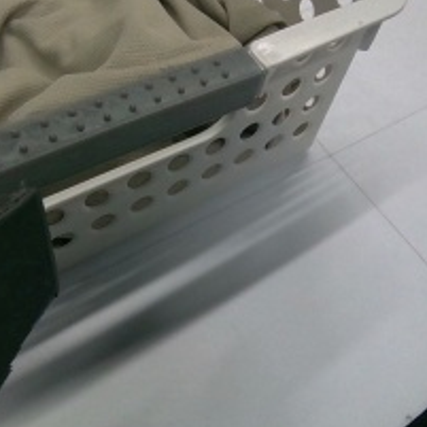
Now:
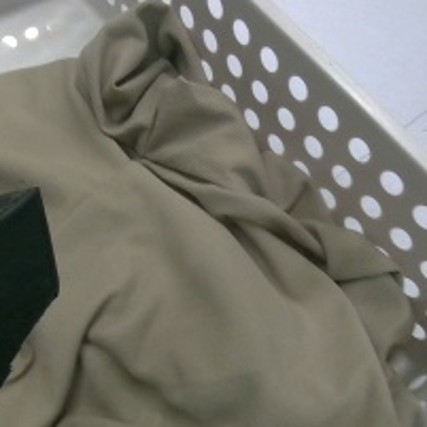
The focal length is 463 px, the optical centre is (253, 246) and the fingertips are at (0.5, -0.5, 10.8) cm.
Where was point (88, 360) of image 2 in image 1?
[7, 44]
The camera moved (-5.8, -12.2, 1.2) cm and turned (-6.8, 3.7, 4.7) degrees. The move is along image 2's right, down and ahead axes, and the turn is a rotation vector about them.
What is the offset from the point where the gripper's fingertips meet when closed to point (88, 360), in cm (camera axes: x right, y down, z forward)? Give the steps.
Same point in image 1: (7, 44)
Lens distortion: small
Without the rotation = (7, 44) rotated by (6.8, -3.7, -4.7) degrees = (-70, -10)
Shift in y = -10 - 360 = -370 px
Pixels from centre = -10 - 246 = -256 px
Depth = (focal length * move down - pixels from centre * move ahead) / shift = (463 * (-12.2) - (-256) * 1.2) / (-370) = (-5648.6 - (-307.2)) / (-370) = -5341.4 / (-370) = 14.4 cm
Right of the camera = (x - centre x) * depth / focal length = (88 - 253) * 14.4 / 463 = -5.1 cm
Down from the camera = (y - centre y) * depth / focal length = (360 - 246) * 14.4 / 463 = 3.5 cm
From the fingertips = (right, down, depth) - fingertips = (-5.1, 3.5, 14.4) - (0.5, -0.5, 10.8) = (-5.6, 4.0, 3.6) cm
Would closing now pinch that exact spot? no
